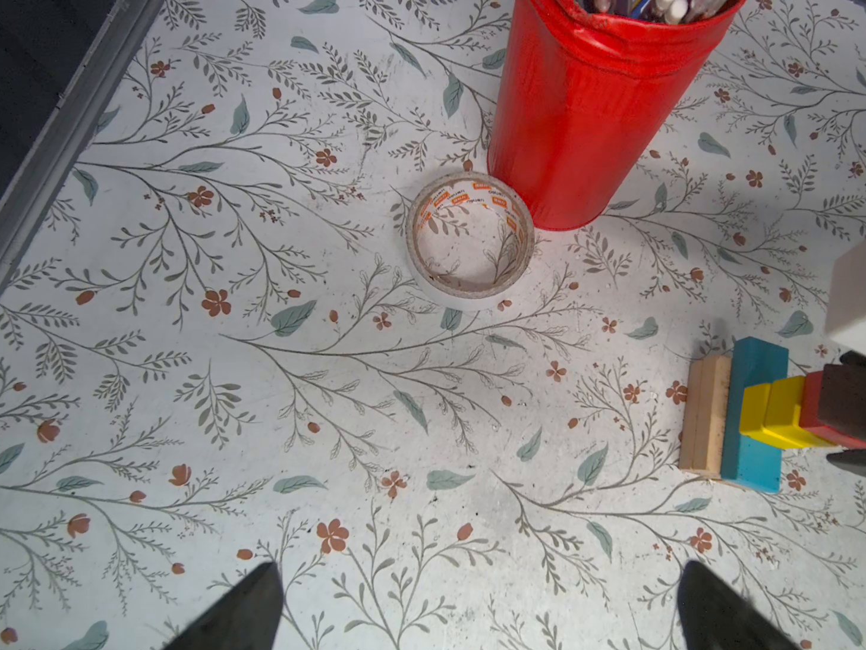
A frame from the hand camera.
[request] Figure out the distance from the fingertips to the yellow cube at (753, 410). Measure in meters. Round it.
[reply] 0.23m.
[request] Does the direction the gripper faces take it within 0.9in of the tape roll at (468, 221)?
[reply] No.
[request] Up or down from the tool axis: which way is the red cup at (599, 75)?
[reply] Up.
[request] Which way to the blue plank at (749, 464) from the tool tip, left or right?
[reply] Right.
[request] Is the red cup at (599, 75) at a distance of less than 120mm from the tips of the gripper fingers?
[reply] No.
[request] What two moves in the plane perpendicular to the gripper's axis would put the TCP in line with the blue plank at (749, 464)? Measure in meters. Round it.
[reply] Right by 0.17m, down by 0.08m.
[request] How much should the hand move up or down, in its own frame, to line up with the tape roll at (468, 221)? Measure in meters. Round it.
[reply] Up by 0.04m.
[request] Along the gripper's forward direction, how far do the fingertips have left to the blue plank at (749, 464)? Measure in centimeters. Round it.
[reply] 13cm.
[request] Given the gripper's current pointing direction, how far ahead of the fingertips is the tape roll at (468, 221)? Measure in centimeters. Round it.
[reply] 26cm.
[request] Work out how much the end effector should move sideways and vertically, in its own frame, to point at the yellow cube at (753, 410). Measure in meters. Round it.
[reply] Right by 0.17m, down by 0.05m.
